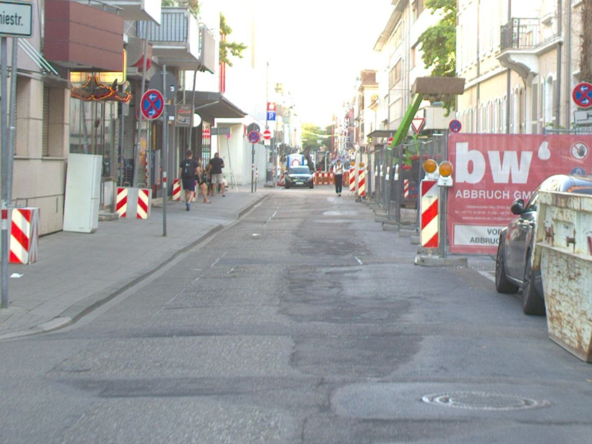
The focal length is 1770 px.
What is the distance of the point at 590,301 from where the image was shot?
540 inches

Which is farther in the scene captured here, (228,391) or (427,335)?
(427,335)

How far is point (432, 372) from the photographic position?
40.7 feet

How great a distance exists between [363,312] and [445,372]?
5.16 meters

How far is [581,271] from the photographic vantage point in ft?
46.2

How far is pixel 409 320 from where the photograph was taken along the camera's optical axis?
16782 mm

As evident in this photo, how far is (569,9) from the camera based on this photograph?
51.2 m

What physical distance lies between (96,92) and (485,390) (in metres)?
29.1

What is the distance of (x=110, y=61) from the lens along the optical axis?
32156 millimetres

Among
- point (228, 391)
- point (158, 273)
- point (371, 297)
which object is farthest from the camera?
point (158, 273)

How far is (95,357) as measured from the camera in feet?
44.5

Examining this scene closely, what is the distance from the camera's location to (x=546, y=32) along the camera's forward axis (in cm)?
5541

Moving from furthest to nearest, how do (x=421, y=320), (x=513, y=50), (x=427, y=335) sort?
1. (x=513, y=50)
2. (x=421, y=320)
3. (x=427, y=335)

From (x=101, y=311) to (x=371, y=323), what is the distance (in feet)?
10.0

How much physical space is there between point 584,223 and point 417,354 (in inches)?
65.0

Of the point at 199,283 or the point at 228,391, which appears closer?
the point at 228,391

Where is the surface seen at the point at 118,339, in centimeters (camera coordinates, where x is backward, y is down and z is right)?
(-1513, 99, -151)

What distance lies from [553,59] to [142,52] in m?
17.4

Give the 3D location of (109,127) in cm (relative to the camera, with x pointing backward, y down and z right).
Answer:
(-3972, -209, -418)

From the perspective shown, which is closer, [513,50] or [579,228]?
[579,228]

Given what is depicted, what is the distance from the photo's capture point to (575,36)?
1893 inches

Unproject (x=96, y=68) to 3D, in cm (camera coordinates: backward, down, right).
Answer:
(-3440, -296, -386)

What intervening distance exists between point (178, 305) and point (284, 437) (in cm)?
936
